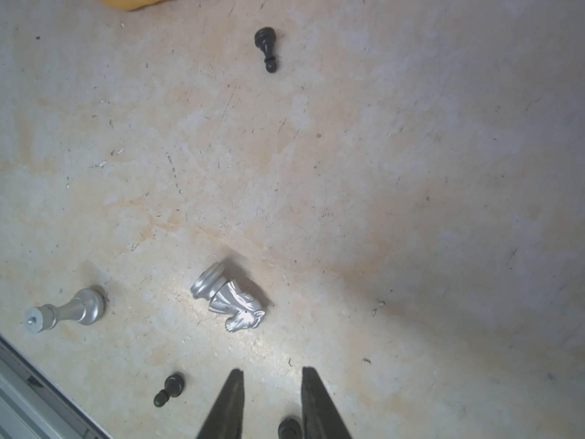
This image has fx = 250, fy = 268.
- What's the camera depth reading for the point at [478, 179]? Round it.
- about 6 in
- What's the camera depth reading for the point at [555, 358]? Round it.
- about 6 in
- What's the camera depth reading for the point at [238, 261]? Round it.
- about 7 in
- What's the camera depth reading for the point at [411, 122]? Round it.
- about 7 in
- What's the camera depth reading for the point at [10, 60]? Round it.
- about 9 in
